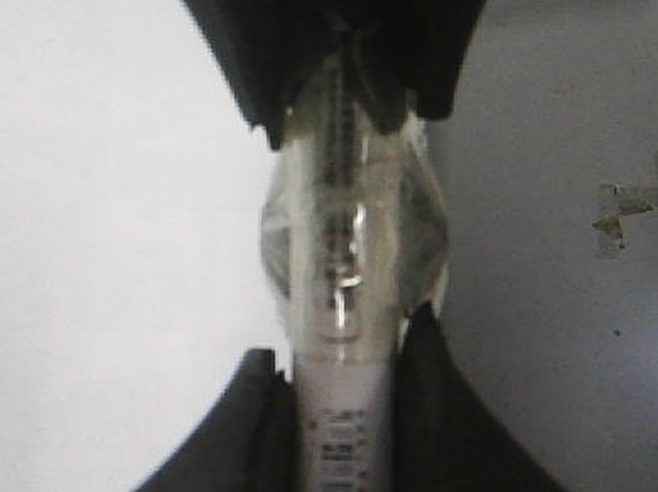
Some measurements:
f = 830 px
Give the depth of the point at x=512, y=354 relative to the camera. Approximately 107.4 cm.
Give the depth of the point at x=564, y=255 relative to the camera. Approximately 106.6 cm.
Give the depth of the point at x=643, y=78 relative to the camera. Approximately 105.7 cm.
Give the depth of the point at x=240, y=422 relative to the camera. Approximately 9.3 cm.
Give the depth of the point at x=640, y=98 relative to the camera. Approximately 105.5 cm.
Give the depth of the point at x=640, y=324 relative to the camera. Approximately 101.6 cm.
